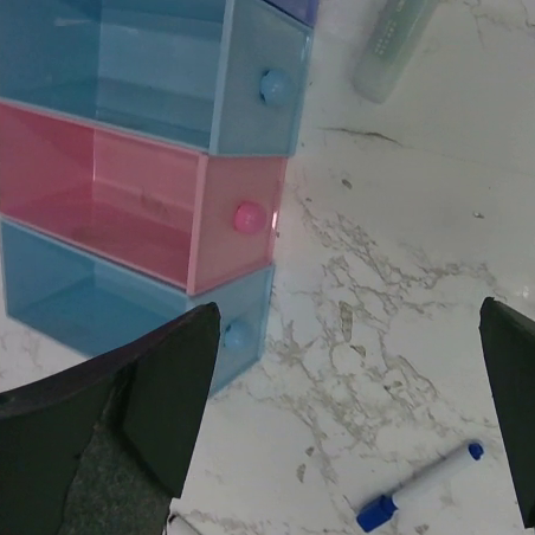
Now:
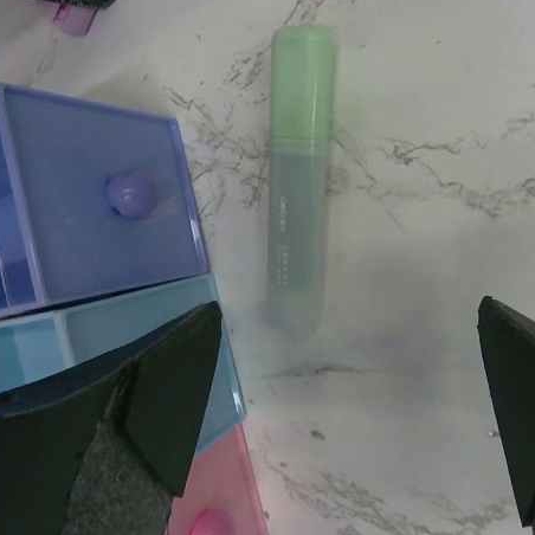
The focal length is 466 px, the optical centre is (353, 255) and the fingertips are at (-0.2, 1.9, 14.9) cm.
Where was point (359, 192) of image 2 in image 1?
[463, 6]
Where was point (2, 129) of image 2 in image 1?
out of view
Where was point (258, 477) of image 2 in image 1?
[283, 204]
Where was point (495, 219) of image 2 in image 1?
out of view
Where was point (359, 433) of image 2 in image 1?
[380, 191]
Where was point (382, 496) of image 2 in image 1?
[377, 240]
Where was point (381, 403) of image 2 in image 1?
[408, 172]
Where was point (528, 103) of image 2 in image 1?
out of view
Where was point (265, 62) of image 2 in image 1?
out of view
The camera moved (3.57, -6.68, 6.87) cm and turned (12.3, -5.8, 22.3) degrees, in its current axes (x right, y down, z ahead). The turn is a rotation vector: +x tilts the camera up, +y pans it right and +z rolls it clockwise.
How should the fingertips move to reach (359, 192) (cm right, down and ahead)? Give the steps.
Match in image 1: (463, 6)
Lens distortion: small
Without the rotation = (463, 6) rotated by (-12.3, 5.8, -22.3) degrees = (422, 89)
Parallax in y = 89 − 192 = -103 px
Pixels from centre = 89 − 255 = -166 px
Depth = (focal length × move down − pixels from centre × move ahead) ÷ parallax = (466 × (-6.68) − (-166) × 6.87) ÷ (-103) = (-3112.88 − (-1140.42)) ÷ (-103) = -1972.46 ÷ (-103) = 19.2 cm
Right of the camera = (x − centre x) × depth ÷ focal length = (359 − 353) × 19.2 ÷ 466 = 0.2 cm
Down from the camera = (y − centre y) × depth ÷ focal length = (192 − 255) × 19.2 ÷ 466 = -2.6 cm
From the fingertips = (right, down, depth) − fingertips = (0.2, -2.6, 19.2) − (-0.2, 1.9, 14.9) = (0.4, -4.5, 4.3) cm
If I closed now, would that point be between the fingertips? no
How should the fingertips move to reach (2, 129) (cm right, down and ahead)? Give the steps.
Match in image 1: out of view, so can't triangulate
Estimated depth ≈ 14.9 cm
Right of the camera ≈ -11.4 cm
Down from the camera ≈ -4.1 cm
From the fingertips = (right, down, depth) − fingertips = (-11.4, -4.1, 14.9) − (-0.2, 1.9, 14.9) = (-11.2, -6.0, 0.0) cm
If I closed now, would that point be between the fingertips? no
